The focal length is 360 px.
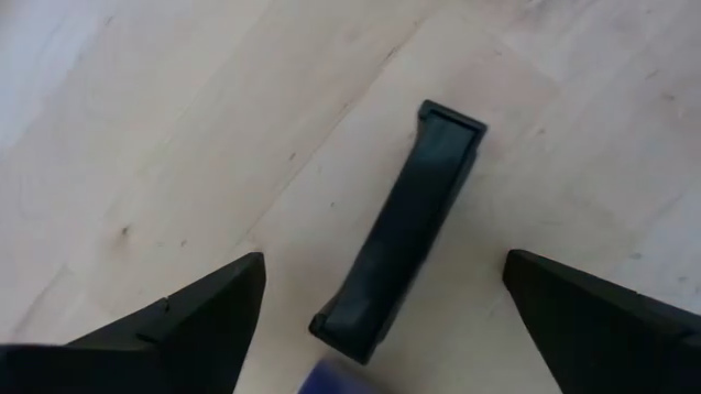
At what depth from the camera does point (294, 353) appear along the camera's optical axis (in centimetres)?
10.7

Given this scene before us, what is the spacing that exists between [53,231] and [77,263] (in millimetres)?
14

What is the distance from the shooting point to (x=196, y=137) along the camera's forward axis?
0.112m

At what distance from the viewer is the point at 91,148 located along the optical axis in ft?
0.388

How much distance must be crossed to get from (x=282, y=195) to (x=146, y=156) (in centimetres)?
4.8

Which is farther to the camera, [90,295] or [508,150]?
[90,295]

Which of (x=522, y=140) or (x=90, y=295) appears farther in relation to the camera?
(x=90, y=295)

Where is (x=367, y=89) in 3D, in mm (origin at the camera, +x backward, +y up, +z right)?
(-104, 31, 5)

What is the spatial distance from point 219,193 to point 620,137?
11.5 cm

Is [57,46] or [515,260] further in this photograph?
[57,46]

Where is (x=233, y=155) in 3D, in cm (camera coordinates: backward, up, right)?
(-11.0, 1.3, -3.6)

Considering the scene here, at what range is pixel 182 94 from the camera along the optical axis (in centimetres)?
11.3

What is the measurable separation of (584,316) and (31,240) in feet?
0.547

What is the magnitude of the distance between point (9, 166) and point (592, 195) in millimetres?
186

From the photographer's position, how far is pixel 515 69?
0.321 ft

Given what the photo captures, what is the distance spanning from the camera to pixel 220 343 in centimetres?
7.8

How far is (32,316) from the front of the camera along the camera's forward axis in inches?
4.77

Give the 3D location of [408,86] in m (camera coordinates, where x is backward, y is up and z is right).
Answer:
(-0.102, 0.032, 0.017)

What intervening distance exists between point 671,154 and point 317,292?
4.04 inches

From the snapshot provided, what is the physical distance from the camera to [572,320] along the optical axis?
7.9cm

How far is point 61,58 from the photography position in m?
0.120
